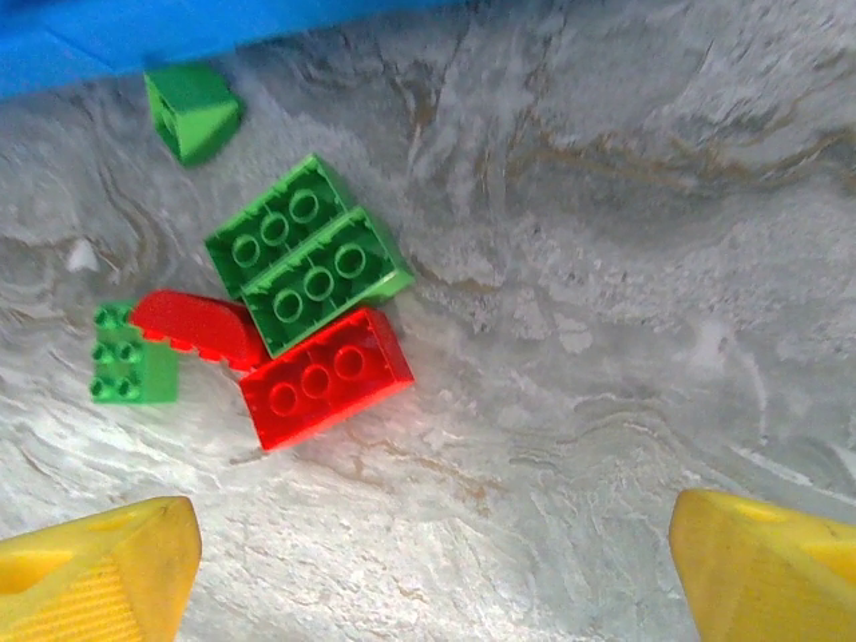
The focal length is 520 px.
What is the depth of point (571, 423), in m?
0.192
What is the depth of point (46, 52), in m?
0.234
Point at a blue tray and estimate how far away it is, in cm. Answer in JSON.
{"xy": [58, 43], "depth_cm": 22.8}
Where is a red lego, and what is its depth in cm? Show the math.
Position in the image: (349, 367)
Edge pixels: (251, 415), (396, 341)
Size in the image = √((396 - 251)² + (415 - 341)²) = 163 px
Physical size ≈ 6.6 cm
Distance from the camera = focal length × physical size / size in the image = 520 × 6.6 / 163 = 21.1 cm
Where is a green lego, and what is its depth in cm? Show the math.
Position in the image: (352, 264)
Edge pixels: (254, 318), (393, 241)
Size in the image = √((393 - 254)² + (318 - 241)²) = 159 px
Physical size ≈ 6.6 cm
Distance from the camera = focal length × physical size / size in the image = 520 × 6.6 / 159 = 21.6 cm
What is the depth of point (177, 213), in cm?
26.0
